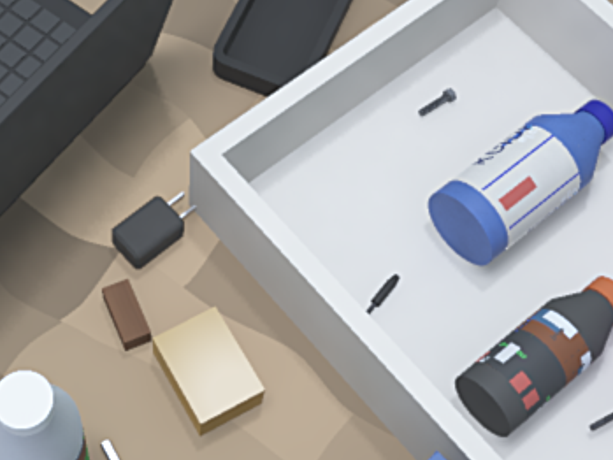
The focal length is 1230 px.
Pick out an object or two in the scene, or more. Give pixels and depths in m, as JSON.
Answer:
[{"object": "block", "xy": [127, 315], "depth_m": 0.790}, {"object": "bottle", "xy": [520, 181], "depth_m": 0.811}]

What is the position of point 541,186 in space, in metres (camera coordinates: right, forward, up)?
(0.152, 0.816, 0.028)

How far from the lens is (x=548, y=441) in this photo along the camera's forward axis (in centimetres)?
79.7

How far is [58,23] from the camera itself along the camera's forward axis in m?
0.888

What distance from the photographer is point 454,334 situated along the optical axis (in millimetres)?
822

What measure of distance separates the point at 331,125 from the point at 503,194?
0.143 metres

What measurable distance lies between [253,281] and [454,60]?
0.764 ft

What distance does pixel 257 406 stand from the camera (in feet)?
2.592

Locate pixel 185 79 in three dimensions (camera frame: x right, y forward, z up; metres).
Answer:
(-0.088, 0.891, 0.109)

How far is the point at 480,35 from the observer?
0.929 m

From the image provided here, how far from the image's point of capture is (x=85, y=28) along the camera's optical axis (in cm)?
67.7

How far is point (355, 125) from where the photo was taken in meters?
0.885

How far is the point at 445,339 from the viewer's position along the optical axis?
82.0 centimetres
